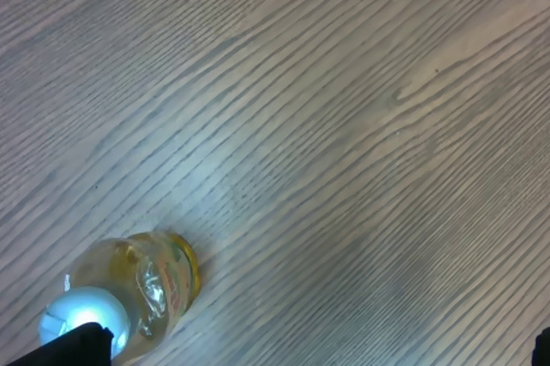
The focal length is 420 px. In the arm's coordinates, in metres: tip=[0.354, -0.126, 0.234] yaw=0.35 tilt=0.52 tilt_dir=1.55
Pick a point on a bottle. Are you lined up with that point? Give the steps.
Bottle: at (153, 278)
Going straight down, the gripper lands at: (270, 253)
Error right in the image: about -0.067 m
Error up in the image: about -0.004 m
Image right, in the arm's axes = (cos(yaw), sin(yaw)) = (cos(0.35), sin(0.35)) = (0.939, 0.343)
Image up, in the arm's axes = (-sin(yaw), cos(yaw)) = (-0.343, 0.939)
Move = error right * image right + error up * image up = -0.067 * (0.939, 0.343) + (-0.004) * (-0.343, 0.939) = (-0.062, -0.027) m
New position = tip + move = (0.354, -0.126) + (-0.062, -0.027) = (0.292, -0.153) m
Length of the move = sqrt((-0.062)^2 + (-0.027)^2) = 0.068 m
Lined up (within 0.02 m)? 0.068 >= 0.02, so no
